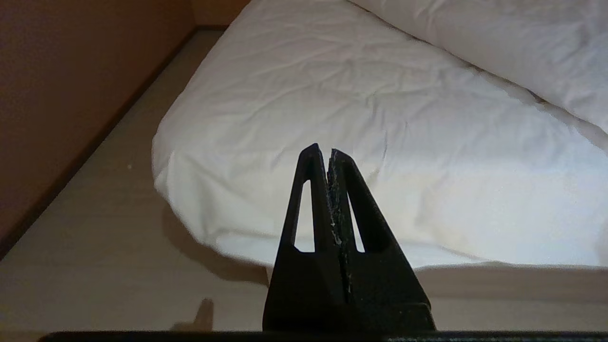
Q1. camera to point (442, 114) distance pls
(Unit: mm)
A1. 511 mm

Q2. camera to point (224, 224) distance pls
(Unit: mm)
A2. 587 mm

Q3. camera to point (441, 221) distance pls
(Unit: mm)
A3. 530 mm

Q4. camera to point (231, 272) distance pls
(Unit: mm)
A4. 902 mm

